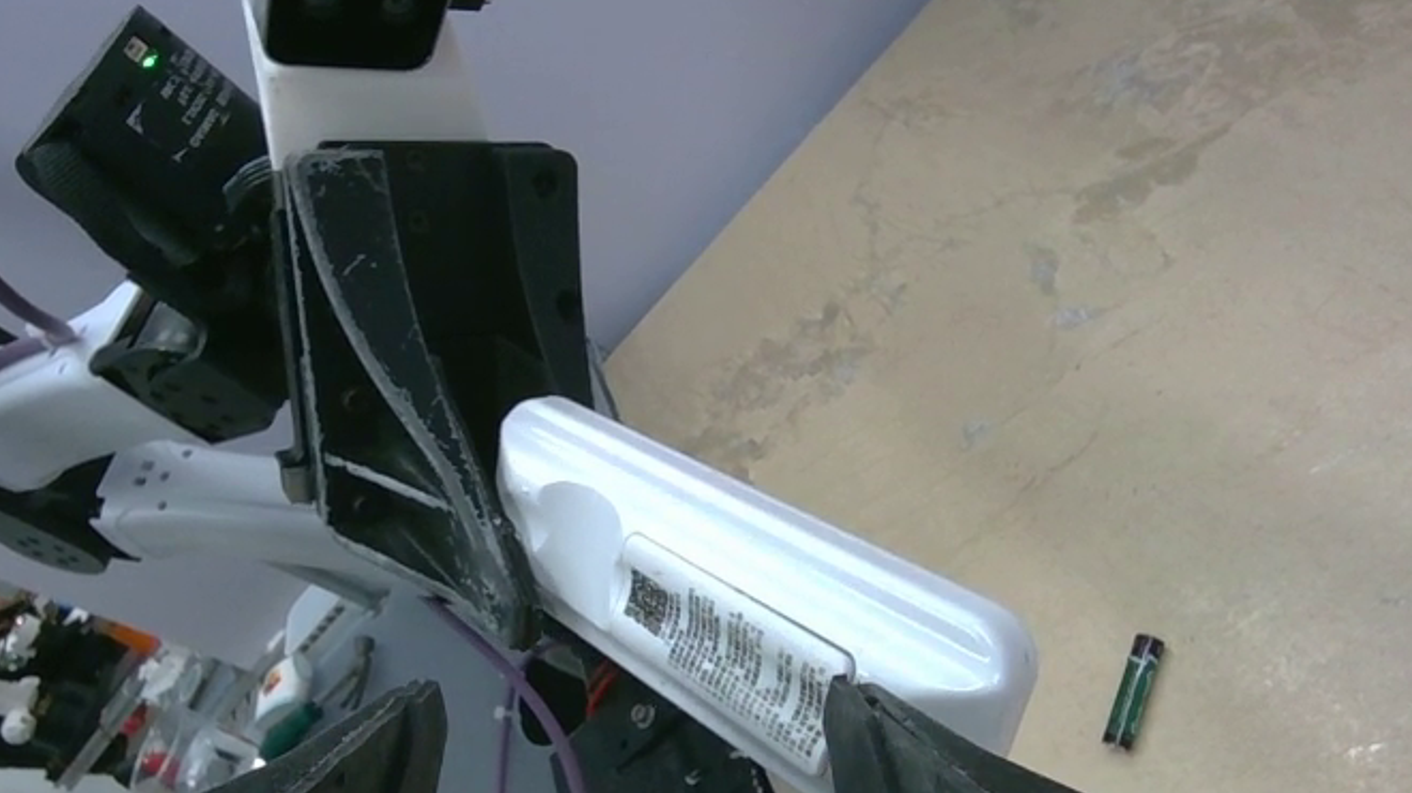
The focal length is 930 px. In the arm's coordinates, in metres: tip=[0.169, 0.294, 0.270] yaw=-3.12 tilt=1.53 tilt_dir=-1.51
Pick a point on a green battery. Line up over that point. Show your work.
Green battery: at (1147, 646)
Where the gripper would land: (763, 725)
Offset right in the picture ≈ 0.012 m
Offset up in the picture ≈ 0.102 m
Picture right, in the arm's axes = (cos(yaw), sin(yaw)) = (cos(-3.12), sin(-3.12)) = (-1.000, -0.022)
Picture up, in the arm's axes = (-sin(yaw), cos(yaw)) = (0.022, -1.000)
Move = offset right · picture right + offset up · picture up = 0.012 · (-1.000, -0.022) + 0.102 · (0.022, -1.000) = (-0.010, -0.102) m
Target = tip + move = (0.169, 0.294) + (-0.010, -0.102) = (0.159, 0.192) m
Distance to move = √((-0.010)² + (-0.102)²) = 0.102 m
Lined up to begin with (within 0.02 m)? 0.102 ≥ 0.02, so no
